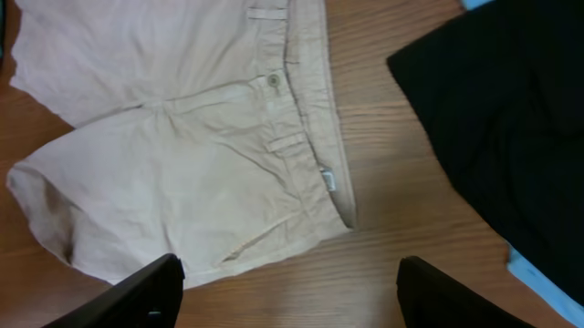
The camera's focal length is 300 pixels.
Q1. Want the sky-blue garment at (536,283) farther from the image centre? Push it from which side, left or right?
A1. left

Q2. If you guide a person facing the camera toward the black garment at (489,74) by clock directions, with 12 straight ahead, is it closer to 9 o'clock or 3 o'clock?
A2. 9 o'clock

